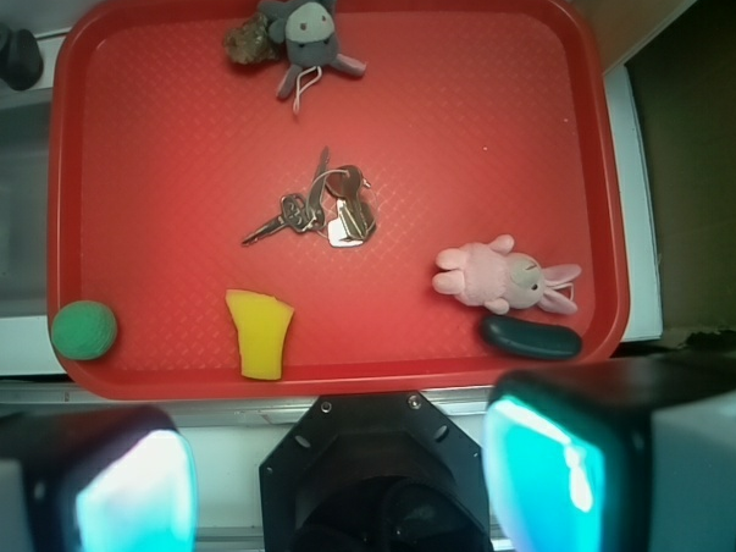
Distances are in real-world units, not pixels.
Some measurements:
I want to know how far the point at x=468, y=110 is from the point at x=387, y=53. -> 2.9 inches
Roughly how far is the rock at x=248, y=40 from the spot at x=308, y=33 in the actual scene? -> 1.7 inches
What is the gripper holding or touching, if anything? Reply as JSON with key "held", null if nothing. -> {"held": null}
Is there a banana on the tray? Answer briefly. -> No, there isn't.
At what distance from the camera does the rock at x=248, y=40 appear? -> 10.7 inches
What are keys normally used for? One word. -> Unlocking
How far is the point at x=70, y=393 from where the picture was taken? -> 10.3 inches
